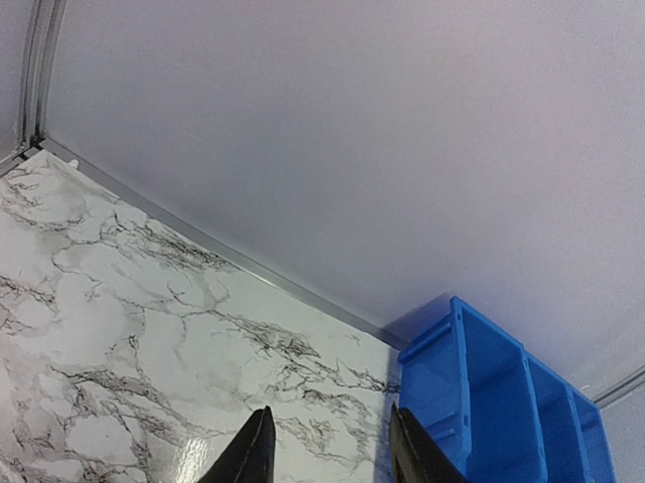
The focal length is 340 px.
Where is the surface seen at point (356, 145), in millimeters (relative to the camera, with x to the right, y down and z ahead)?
(27, -100, 320)

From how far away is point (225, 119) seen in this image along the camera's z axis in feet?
1.045

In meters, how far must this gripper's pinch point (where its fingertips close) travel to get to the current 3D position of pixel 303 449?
0.239

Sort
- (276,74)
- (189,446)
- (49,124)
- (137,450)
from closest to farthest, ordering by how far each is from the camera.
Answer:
(137,450) → (189,446) → (276,74) → (49,124)

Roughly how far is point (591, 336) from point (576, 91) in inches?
16.27

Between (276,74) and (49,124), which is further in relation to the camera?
(49,124)

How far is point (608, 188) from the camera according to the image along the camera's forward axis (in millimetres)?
298

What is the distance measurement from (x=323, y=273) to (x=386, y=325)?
0.126 metres

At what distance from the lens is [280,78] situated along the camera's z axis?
0.947 feet

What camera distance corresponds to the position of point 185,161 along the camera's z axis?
35.3 centimetres

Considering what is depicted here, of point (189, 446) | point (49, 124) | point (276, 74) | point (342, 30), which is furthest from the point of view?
point (49, 124)

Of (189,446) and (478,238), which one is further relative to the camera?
(478,238)

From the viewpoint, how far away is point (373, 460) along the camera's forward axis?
12.36 inches

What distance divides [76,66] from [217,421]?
420 mm

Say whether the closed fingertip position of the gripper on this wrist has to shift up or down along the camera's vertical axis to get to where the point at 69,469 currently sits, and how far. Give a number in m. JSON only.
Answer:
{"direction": "down", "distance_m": 0.110}

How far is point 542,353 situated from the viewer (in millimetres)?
478

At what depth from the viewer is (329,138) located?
32.0 cm

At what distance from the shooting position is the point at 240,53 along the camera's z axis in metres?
0.276

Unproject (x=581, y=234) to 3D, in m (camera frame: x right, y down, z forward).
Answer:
(0.309, -0.016, 0.339)

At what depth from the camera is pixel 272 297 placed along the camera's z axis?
39.4 cm

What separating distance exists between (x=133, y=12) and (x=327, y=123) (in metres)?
0.241

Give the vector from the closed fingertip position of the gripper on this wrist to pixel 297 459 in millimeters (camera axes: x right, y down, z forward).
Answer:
(-30, 144, 182)

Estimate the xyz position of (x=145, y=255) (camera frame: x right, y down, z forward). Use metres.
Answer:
(-0.196, 0.007, 0.329)

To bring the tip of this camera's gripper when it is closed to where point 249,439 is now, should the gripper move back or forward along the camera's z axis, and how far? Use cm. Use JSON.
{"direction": "back", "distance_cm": 2.0}

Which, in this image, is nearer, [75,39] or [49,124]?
[75,39]

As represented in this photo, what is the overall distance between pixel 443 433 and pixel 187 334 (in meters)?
0.257

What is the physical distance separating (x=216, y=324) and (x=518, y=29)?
0.406m
